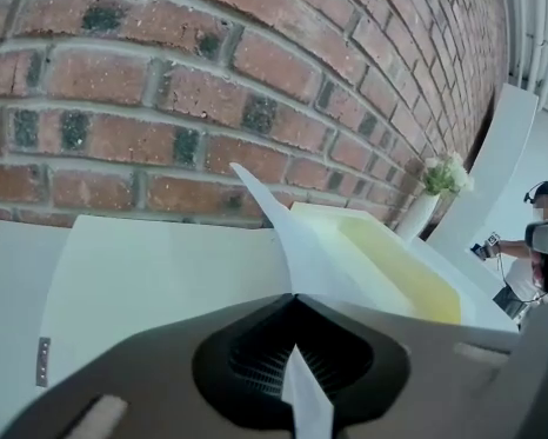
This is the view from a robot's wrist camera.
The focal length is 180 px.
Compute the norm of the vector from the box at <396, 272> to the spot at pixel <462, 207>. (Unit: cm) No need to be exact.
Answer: Best guess: 109 cm.
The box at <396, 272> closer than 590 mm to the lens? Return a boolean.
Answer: True
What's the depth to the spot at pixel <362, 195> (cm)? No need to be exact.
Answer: Depth: 38 cm.
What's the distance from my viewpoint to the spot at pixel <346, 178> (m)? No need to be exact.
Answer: Around 0.32 m.
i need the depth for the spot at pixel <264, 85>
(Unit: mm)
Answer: Approximately 170 mm.
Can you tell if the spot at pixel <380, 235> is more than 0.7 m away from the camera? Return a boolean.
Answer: False
